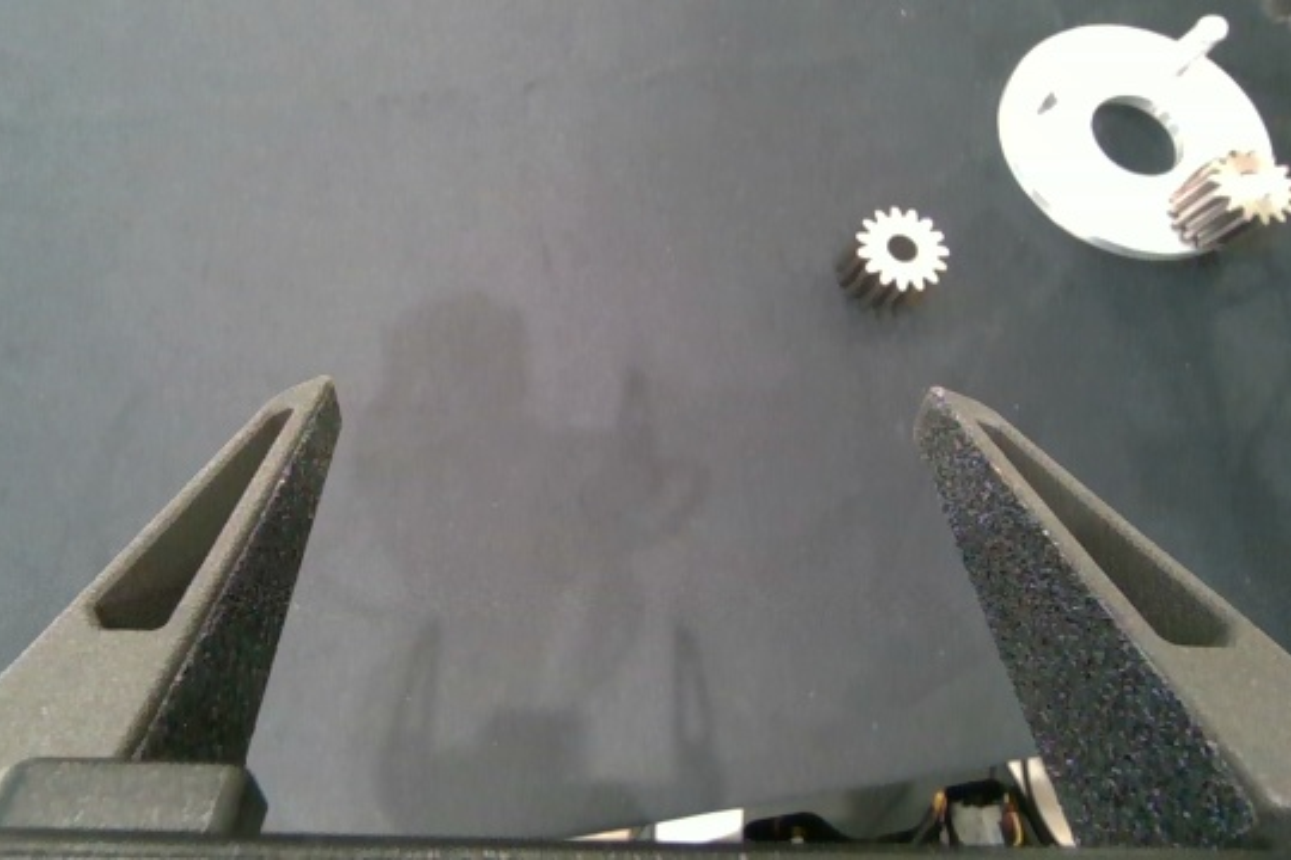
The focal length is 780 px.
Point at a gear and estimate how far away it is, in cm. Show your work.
Pixel: (895, 261)
Endpoints: (875, 303), (919, 216)
Span in pixels = sqrt((919 - 875)^2 + (303 - 216)^2) = 97 px
True span ≈ 4.5 cm
Distance from the camera = focal length * true span / span in pixels = 780 * 4.5 / 97 = 36.2 cm
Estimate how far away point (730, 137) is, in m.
0.400
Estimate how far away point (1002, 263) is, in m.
0.386
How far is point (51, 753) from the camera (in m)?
0.065
